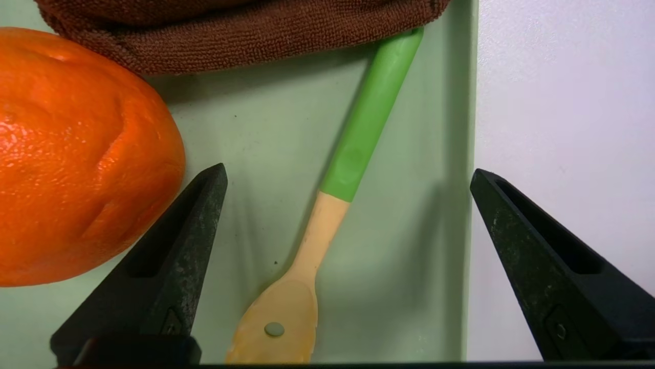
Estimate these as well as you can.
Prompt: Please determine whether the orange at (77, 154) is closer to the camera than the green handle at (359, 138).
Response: yes

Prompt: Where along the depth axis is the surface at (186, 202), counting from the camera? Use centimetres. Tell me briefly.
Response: Somewhere near 10.1cm.

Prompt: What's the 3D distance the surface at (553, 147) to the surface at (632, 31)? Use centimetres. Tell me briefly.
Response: About 5.4cm.

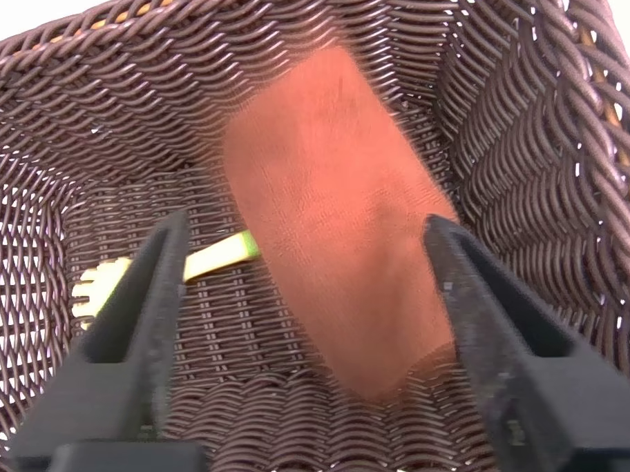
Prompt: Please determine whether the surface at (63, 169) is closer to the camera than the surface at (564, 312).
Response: no

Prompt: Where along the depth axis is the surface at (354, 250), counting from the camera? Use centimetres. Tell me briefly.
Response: Somewhere near 16.1cm.

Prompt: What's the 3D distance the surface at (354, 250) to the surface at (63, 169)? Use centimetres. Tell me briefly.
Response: About 18.8cm.

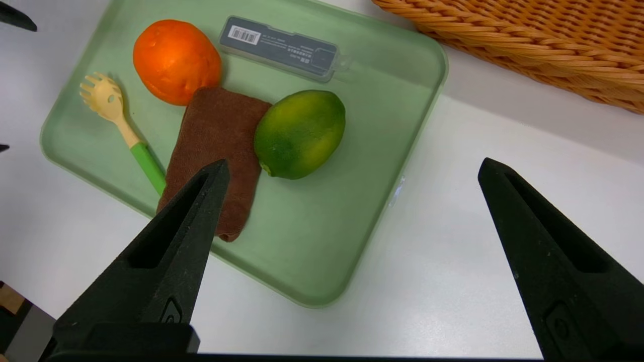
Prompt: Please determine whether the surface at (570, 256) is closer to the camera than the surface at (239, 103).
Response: yes

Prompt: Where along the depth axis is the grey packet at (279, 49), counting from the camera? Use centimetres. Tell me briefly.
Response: Somewhere near 32.1cm.

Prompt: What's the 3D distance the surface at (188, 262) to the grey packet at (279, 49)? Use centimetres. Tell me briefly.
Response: About 28.3cm.

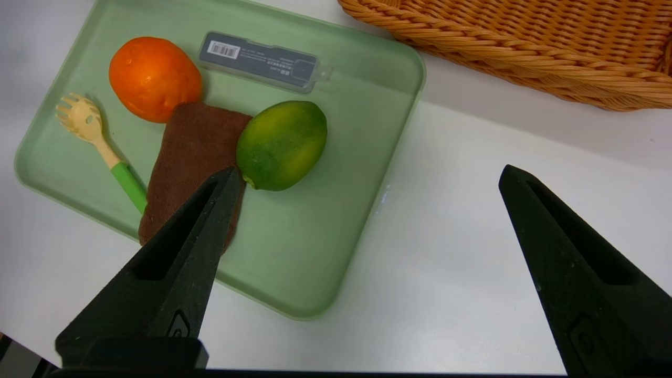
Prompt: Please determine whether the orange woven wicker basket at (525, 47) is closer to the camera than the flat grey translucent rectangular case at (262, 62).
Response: yes

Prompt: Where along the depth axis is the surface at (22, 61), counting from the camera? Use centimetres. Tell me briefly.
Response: Somewhere near 40.3cm.

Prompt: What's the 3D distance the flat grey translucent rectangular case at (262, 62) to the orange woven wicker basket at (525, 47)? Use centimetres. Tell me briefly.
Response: About 23.0cm.

